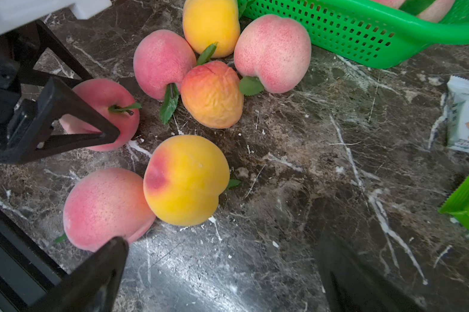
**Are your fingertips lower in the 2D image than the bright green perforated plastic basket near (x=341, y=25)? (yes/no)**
Yes.

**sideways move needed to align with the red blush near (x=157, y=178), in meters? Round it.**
It's 0.06 m left.

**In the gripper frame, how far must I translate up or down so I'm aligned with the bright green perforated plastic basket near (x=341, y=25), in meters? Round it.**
Shift 0.09 m up.

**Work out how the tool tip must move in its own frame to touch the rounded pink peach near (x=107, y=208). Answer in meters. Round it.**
The TCP reaches the rounded pink peach near (x=107, y=208) after a tool-frame translation of 0.10 m left, 0.05 m down and 0.07 m forward.

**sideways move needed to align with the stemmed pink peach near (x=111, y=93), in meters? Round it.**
It's 0.12 m left.

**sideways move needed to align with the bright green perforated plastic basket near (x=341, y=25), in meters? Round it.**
It's 0.12 m right.

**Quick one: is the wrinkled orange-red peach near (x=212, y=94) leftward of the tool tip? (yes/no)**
yes

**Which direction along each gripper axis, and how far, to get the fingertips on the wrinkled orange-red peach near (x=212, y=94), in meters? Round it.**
It's 0.01 m left, 0.03 m up and 0.13 m forward in the gripper's frame.

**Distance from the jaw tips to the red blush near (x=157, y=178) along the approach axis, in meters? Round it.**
About 0.08 m along the axis.

